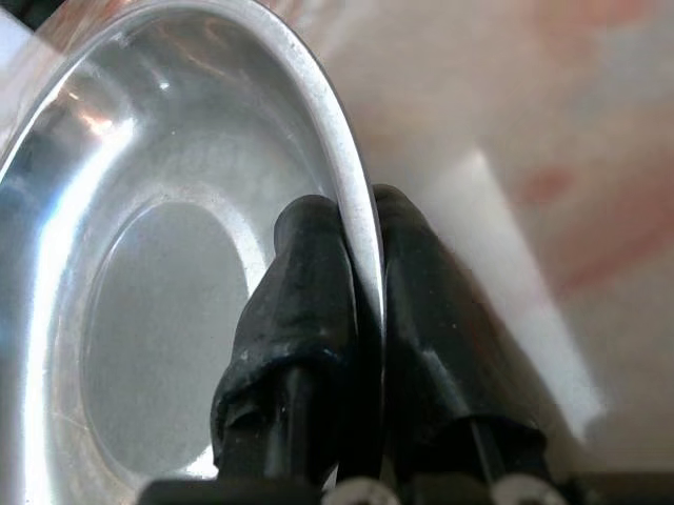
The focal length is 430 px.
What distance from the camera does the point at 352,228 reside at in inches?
2.68

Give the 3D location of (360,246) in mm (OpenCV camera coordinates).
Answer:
(4, 0, 67)

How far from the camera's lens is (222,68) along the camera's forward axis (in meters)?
0.124

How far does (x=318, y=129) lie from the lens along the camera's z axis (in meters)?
0.075

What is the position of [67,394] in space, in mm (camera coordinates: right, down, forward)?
(-101, 56, 157)

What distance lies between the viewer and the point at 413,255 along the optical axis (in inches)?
2.52

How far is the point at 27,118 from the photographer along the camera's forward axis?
157 millimetres

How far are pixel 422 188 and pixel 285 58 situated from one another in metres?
0.051

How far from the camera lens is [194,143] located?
5.76 inches

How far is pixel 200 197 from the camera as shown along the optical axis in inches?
5.53

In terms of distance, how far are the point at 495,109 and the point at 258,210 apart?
0.230 ft

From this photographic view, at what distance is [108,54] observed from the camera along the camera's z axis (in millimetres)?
139

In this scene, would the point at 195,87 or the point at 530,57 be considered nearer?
the point at 530,57

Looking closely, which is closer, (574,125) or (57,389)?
(574,125)

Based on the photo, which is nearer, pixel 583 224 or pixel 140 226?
pixel 583 224

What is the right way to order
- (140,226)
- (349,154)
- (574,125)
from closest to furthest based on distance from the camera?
(349,154), (574,125), (140,226)

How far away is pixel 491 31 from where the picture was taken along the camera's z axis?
0.120 metres

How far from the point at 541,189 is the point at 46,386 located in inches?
7.26

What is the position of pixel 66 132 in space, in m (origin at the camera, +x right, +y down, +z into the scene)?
(-0.103, -0.043, 0.161)

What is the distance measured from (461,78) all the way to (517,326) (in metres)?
0.072

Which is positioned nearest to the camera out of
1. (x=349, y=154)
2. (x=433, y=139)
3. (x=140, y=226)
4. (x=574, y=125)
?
(x=349, y=154)

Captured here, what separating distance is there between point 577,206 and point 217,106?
0.108 m

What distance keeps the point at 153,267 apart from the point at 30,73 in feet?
1.518
